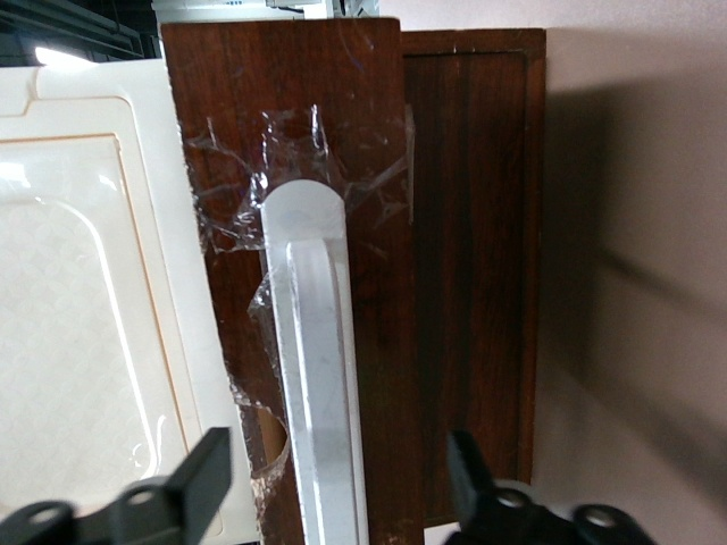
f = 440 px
[INFO] point (348, 478) range from camera (cm): 16.2
[INFO] the white loop handle at pixel (318, 387) depth value (cm): 14.8
[INFO] real distance point (526, 437) to the white loop handle at pixel (318, 387) (cm): 24.7
[INFO] distance point (690, 457) to point (486, 267) (cm): 14.3
